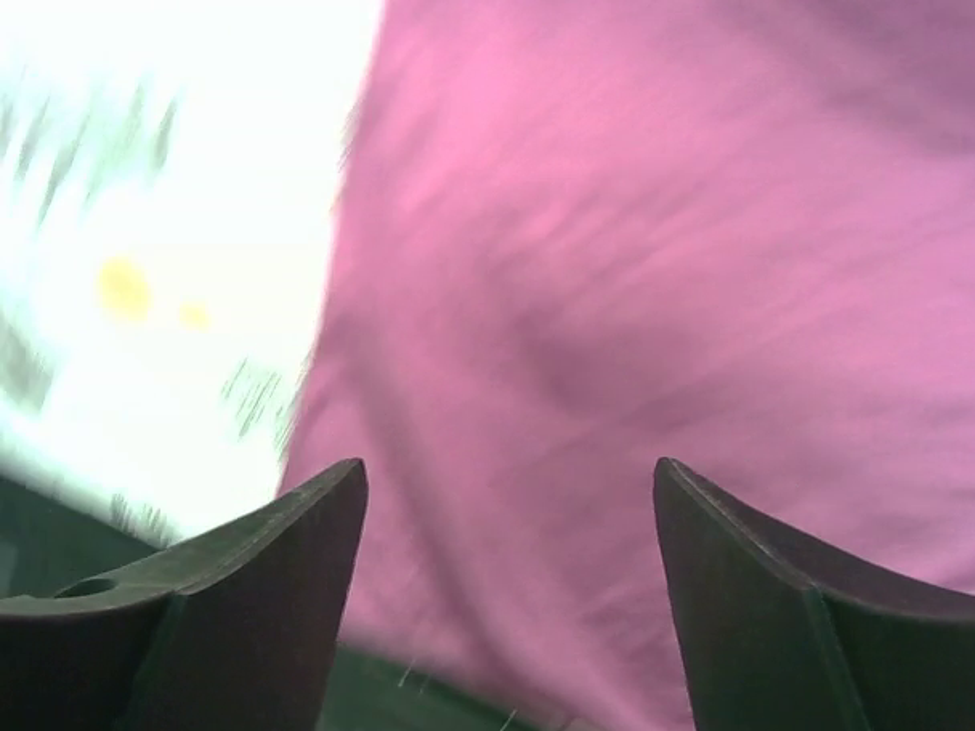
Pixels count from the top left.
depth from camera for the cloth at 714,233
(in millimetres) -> 243 millimeters.
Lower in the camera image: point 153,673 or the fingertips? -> Point 153,673.
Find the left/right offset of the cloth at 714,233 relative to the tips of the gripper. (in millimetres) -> Right 79 millimeters.
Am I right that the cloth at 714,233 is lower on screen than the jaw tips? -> No.
